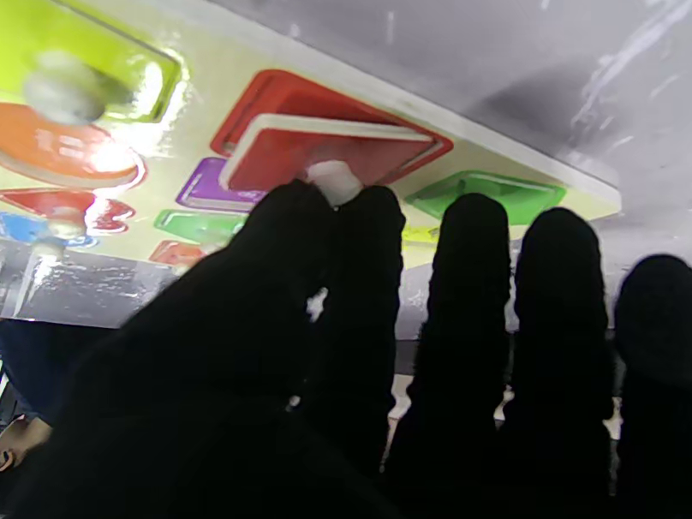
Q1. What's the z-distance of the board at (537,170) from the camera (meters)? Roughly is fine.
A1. 0.12 meters

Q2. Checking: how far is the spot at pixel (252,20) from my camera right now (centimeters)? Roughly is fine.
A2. 9 centimeters

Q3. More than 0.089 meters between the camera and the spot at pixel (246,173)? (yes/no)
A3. yes

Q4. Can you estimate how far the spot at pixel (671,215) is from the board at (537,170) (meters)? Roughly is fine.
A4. 0.07 meters

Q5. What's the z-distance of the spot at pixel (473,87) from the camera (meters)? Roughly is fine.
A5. 0.10 meters

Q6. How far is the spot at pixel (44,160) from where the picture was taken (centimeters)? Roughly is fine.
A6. 15 centimeters

